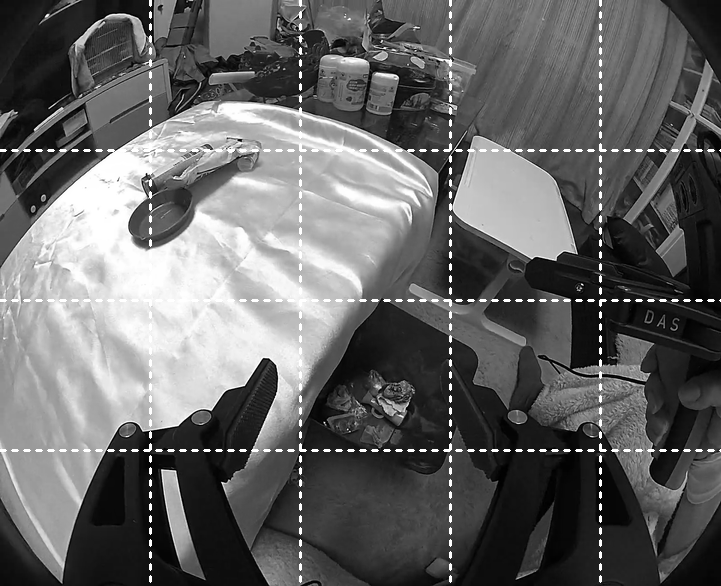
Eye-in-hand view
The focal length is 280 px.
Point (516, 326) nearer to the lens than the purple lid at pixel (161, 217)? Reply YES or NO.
NO
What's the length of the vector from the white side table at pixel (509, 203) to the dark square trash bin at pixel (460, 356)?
0.408m
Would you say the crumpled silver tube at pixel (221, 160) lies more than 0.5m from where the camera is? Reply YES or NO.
NO
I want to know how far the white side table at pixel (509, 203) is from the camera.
0.566m
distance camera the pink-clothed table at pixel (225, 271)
0.203m
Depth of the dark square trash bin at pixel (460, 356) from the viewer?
0.383m
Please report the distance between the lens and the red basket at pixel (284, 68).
0.375m
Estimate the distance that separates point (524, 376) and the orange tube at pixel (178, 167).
0.778m
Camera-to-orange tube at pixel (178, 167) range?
0.241m
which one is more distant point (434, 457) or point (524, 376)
Point (524, 376)
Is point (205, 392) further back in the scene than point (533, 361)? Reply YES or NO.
NO
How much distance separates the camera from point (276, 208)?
0.251m
